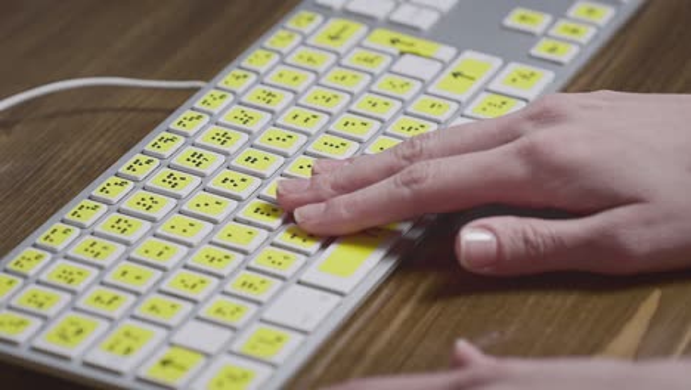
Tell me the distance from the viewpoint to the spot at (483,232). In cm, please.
It's about 68.3 cm away.

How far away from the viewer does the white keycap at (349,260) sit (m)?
It's 0.697 m away.

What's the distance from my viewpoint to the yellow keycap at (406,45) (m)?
Estimated at 0.839 m.

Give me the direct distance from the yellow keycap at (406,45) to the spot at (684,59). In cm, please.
I get 12.8 cm.

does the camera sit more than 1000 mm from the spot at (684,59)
No.

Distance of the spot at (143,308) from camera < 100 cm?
Yes.

